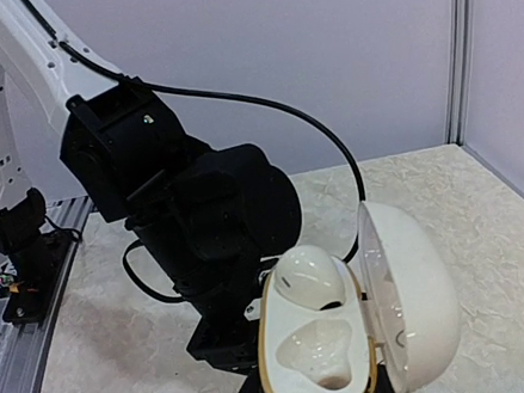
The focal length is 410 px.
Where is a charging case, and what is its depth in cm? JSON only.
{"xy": [319, 360], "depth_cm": 7.2}
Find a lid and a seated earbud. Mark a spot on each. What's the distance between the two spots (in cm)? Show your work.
Lid: at (410, 283), depth ≈ 7.0 cm
Seated earbud: at (306, 276), depth ≈ 8.5 cm
Difference in the image plane ≈ 1.9 cm
Depth difference = 8.5 − 7.0 = 1.5 cm
Straight-line distance = √(difference in the image plane² + depth difference²) = √(1.9² + 1.5²) = 2.4 cm
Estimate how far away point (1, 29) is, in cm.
23.5
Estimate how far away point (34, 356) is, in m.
0.374
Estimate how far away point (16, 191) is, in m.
0.414
